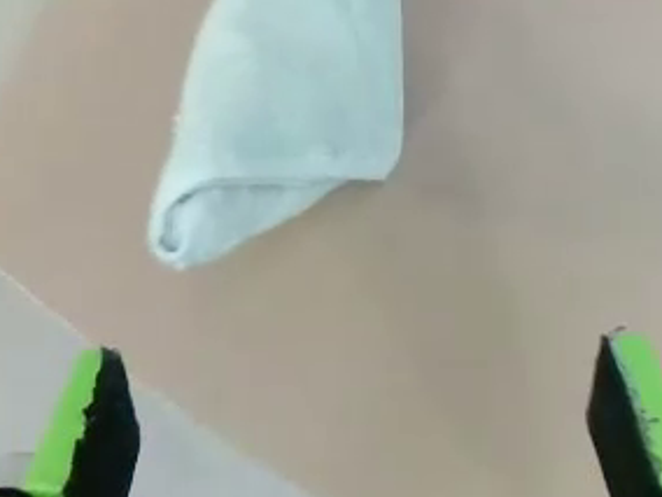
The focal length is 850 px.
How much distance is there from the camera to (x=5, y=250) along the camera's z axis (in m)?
0.542

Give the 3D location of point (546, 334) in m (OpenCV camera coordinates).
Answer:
(0.123, 0.051, 0.475)

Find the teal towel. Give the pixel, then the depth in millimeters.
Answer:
(290, 54), 362 millimeters

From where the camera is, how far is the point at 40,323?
5.121 feet

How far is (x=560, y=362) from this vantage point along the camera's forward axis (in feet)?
1.564

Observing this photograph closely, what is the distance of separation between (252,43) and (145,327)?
23.9cm

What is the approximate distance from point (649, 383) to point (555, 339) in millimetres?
350

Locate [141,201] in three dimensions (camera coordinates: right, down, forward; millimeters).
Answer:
(-118, -27, 514)

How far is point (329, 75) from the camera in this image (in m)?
0.379

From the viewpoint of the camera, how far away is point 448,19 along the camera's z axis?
45.5 cm

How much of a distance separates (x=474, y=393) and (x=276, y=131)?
229mm

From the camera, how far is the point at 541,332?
0.476 metres

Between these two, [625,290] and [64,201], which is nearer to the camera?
[625,290]

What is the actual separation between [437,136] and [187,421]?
1.167 m

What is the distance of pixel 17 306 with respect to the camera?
156.9 centimetres

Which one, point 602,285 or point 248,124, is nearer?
point 248,124

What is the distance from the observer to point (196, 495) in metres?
1.549
